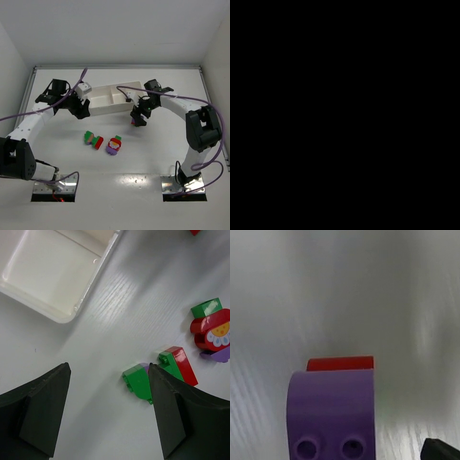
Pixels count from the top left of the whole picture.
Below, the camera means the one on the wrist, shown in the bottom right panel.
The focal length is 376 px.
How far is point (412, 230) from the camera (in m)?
0.183
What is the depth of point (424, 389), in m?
0.200
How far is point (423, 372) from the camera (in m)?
0.198
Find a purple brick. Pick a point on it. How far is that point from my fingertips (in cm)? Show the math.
Where the fingertips would meet: at (318, 449), depth ≈ 14.9 cm
Purple brick: at (333, 448), depth ≈ 13.4 cm
Forward = object depth − fingertip depth = 13.4 − 14.9 = -1.5 cm
Right of the fingertips ≈ 0.6 cm
Down from the fingertips ≈ -0.3 cm
Straight-line distance = √(forward² + right² + down²) = √((-1.5)² + 0.6² + (-0.3)²) = 1.6 cm
